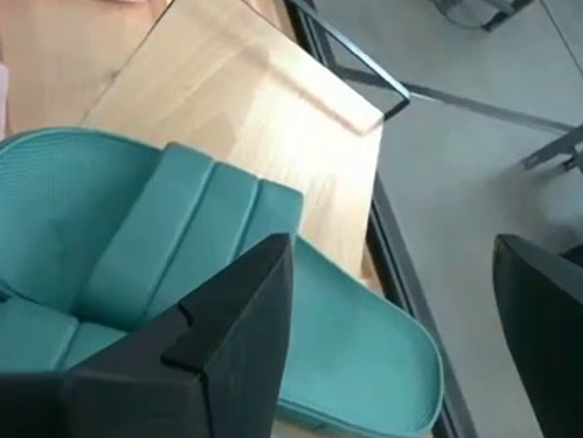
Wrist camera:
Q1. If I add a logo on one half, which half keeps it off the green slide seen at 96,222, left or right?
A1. Right.

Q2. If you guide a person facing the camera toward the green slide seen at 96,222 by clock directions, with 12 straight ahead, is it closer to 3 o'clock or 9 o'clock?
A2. 3 o'clock.

